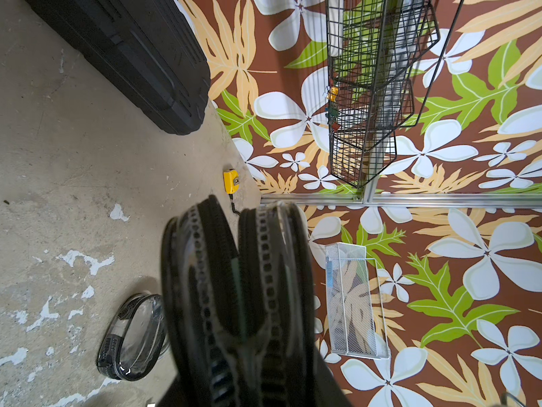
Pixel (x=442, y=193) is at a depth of 78.6 centimeters.
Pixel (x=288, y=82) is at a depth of 49.5 centimeters.
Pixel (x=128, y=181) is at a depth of 31.5 centimeters.
